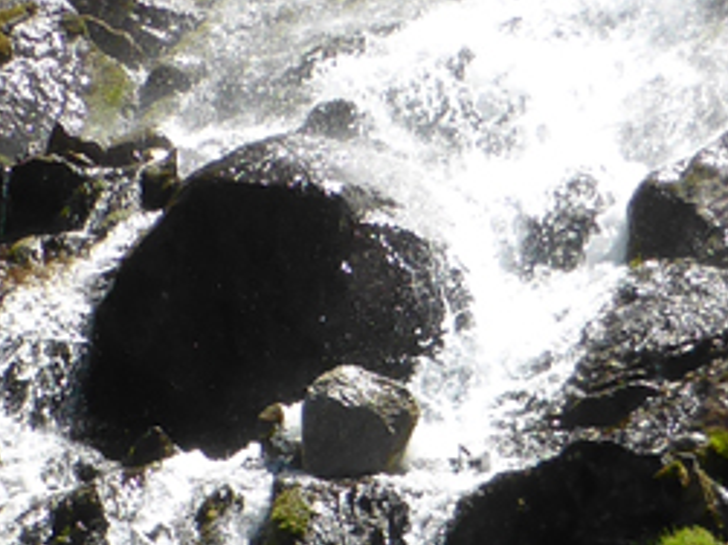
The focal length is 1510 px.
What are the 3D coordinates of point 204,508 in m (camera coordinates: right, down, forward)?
(-0.79, 1.17, 7.41)

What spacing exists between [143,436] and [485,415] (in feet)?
6.42

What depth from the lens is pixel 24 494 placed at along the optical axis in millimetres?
7974

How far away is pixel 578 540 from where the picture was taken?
21.2 ft

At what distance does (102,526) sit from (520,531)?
2.08 metres

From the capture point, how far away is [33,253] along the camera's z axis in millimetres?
10291

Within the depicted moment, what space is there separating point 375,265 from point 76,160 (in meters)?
3.51

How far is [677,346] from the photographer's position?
825 cm

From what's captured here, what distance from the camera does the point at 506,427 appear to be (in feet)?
27.2

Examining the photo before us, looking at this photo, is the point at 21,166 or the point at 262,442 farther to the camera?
the point at 21,166

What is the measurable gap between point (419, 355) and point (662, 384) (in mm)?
1573

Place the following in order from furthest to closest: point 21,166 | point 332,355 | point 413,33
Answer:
point 413,33, point 21,166, point 332,355

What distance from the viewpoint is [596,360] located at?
8.49 meters

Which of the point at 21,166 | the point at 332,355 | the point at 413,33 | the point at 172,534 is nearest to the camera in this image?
the point at 172,534

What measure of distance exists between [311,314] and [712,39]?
548 cm

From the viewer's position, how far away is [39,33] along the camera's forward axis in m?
15.1

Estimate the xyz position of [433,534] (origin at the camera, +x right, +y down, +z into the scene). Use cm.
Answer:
(33, 123, 698)

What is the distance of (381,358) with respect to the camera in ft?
29.2

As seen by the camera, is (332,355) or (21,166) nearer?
(332,355)

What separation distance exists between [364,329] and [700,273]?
6.67 feet

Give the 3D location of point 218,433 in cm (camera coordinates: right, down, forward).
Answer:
(-86, 96, 892)

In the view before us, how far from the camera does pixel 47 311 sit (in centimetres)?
971

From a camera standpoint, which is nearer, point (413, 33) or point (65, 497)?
point (65, 497)
